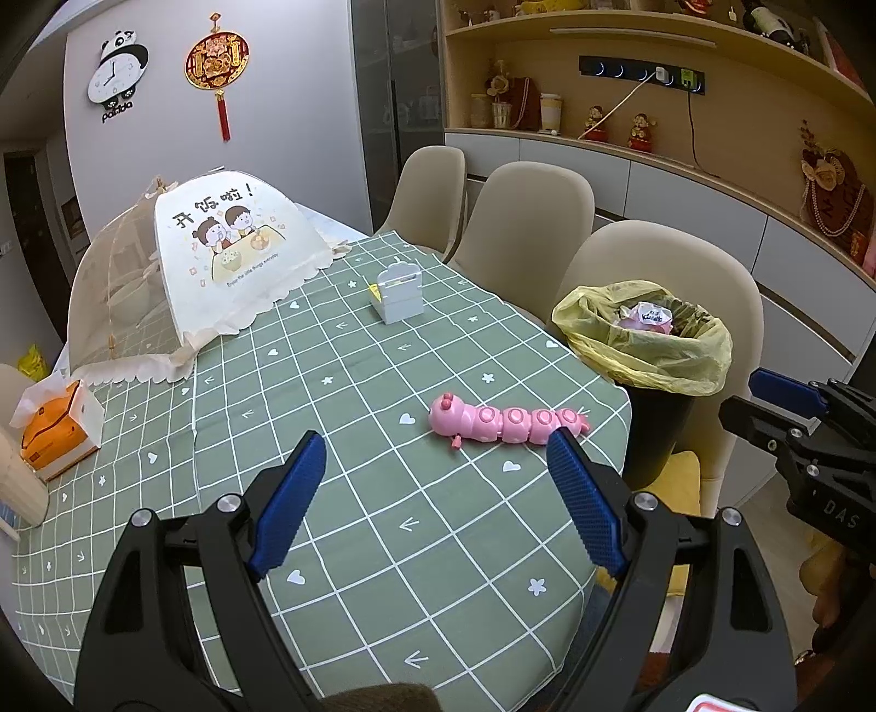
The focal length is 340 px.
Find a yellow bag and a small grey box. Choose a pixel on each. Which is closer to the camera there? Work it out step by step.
Yellow bag: pixel (641, 351), depth ≈ 32.3 cm
Small grey box: pixel (398, 293), depth ≈ 41.9 cm
Depths: 32.3 < 41.9
Answer: yellow bag
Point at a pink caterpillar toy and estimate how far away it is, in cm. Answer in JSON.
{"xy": [507, 423], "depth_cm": 27.8}
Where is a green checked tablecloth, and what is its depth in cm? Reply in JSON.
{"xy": [340, 482], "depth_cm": 26.5}
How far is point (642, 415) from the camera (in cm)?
36.7
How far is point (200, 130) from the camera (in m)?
1.201
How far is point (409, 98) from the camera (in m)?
1.310
